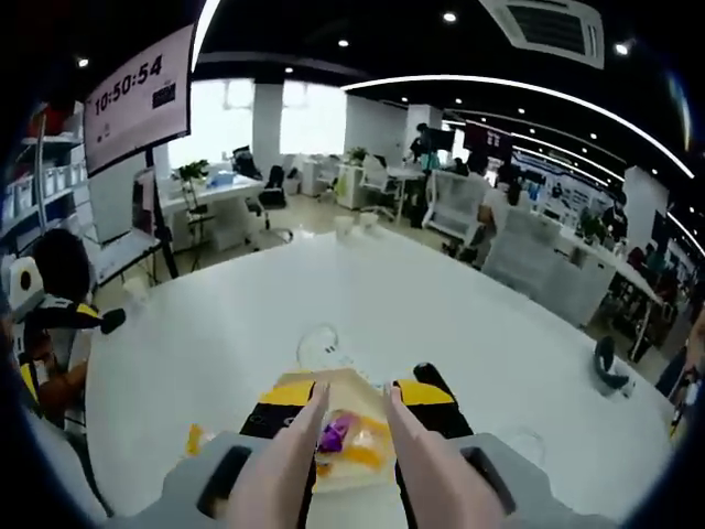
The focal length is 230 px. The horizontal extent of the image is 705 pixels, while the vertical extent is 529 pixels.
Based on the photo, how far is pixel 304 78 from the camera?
359.7cm

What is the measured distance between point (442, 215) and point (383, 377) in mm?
1773

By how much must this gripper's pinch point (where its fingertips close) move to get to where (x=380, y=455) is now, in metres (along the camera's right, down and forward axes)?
(0.021, 0.193, 0.115)

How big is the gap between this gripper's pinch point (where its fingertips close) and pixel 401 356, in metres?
0.33

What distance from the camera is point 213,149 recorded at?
324.6cm

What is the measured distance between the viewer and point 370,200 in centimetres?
389.4

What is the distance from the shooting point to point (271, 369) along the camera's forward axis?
0.38 meters

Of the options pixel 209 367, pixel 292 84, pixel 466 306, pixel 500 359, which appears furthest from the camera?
pixel 292 84

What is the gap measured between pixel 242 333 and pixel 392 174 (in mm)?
3234

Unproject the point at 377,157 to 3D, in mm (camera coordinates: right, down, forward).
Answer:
(292, -1641, 3013)

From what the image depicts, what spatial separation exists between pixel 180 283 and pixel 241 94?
180.01 inches

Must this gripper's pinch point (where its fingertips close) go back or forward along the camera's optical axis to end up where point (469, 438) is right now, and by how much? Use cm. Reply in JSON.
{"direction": "back", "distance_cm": 7.6}

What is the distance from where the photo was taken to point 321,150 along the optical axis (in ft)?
15.44

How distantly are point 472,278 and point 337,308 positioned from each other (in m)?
0.47

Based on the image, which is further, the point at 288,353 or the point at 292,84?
the point at 292,84

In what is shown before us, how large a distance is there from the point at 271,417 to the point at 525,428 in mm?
455

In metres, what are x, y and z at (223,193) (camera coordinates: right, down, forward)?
(-1.177, -0.696, 1.721)

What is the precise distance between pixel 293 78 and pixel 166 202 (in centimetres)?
394.1

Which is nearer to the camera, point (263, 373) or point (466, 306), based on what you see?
point (263, 373)

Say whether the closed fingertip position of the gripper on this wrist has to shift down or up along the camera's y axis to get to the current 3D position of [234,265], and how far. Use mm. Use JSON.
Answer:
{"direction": "up", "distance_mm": 79}

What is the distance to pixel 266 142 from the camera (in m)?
3.92

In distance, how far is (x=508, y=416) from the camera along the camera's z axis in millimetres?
298

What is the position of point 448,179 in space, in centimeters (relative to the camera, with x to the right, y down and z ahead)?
(76.1, -77.1, 170.6)

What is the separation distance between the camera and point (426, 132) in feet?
10.42

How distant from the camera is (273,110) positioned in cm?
367.8

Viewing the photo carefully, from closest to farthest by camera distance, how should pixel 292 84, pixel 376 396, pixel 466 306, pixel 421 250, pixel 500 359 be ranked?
1. pixel 376 396
2. pixel 500 359
3. pixel 466 306
4. pixel 421 250
5. pixel 292 84
